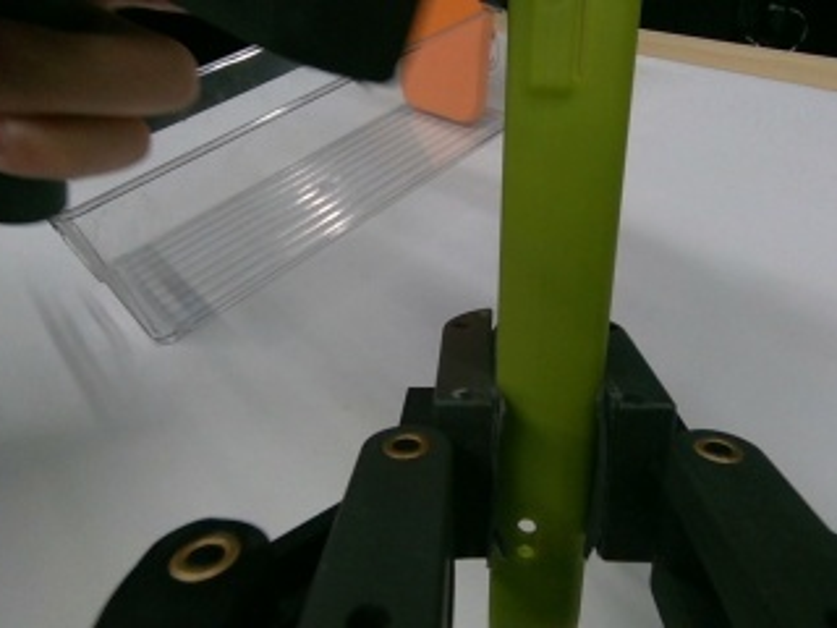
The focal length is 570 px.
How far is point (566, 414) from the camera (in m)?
0.078
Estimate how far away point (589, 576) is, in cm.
16.2
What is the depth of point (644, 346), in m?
0.216
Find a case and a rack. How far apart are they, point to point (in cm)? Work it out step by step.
Case: pixel (566, 236), depth ≈ 7.0 cm
Rack: pixel (273, 197), depth ≈ 34.2 cm
Offset in the image plane ≈ 14.5 cm
Depth offset = 34.2 − 7.0 = 27.2 cm
Straight-line distance = √(offset in the image plane² + depth offset²) = √(14.5² + 27.2²) = 30.8 cm
